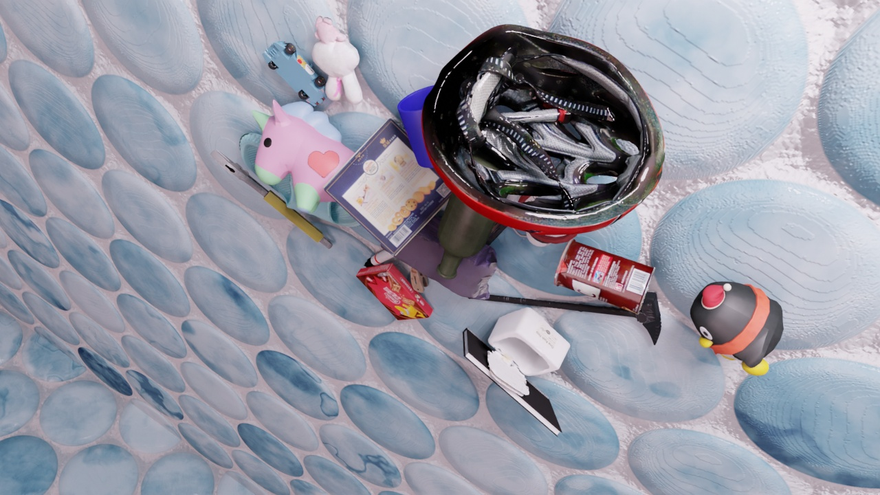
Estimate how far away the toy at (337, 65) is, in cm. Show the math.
Edge pixels: (328, 17), (336, 101)
Actual size across the view ≈ 11.8 cm
Size in the image = sqrt((336 - 328)^2 + (101 - 17)^2) = 84 px
Focal length ≈ 630 px
Distance = focal length * actual size / size in the image = 630 * 11.8 / 84 = 88.5 cm
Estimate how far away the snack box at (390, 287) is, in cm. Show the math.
Edge pixels: (372, 265), (421, 318)
Actual size across the view ≈ 13.4 cm
Size in the image = sqrt((421 - 372)^2 + (318 - 265)^2) = 72 px
Distance = focal length * actual size / size in the image = 630 * 13.4 / 72 = 117.2 cm
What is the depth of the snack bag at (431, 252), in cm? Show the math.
Edge pixels: (405, 245), (489, 295)
Actual size across the view ≈ 15.5 cm
Size in the image = sqrt((489 - 405)^2 + (295 - 245)^2) = 98 px
Distance = focal length * actual size / size in the image = 630 * 15.5 / 98 = 99.6 cm
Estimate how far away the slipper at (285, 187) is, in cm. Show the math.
Edge pixels: (243, 134), (348, 226)
Actual size across the view ≈ 24.1 cm
Size in the image = sqrt((348 - 243)^2 + (226 - 134)^2) = 140 px
Distance = focal length * actual size / size in the image = 630 * 24.1 / 140 = 108.5 cm
